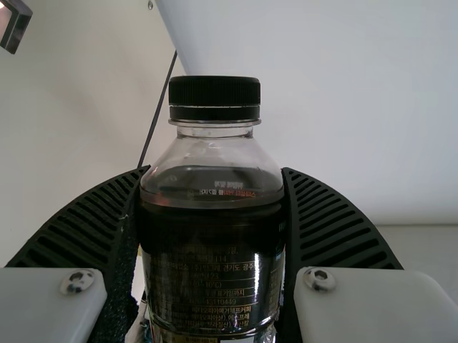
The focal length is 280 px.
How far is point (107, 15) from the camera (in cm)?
38.3
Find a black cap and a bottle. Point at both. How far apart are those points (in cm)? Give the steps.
Black cap: at (197, 98), depth ≈ 10.2 cm
Bottle: at (210, 216), depth ≈ 9.5 cm
Difference in the image plane ≈ 4.2 cm
Depth difference = 10.2 − 9.5 = 0.7 cm
Distance = √(difference in the image plane² + depth difference²) = √(4.2² + 0.7²) = 4.3 cm
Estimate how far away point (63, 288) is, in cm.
6.8
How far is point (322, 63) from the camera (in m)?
0.584
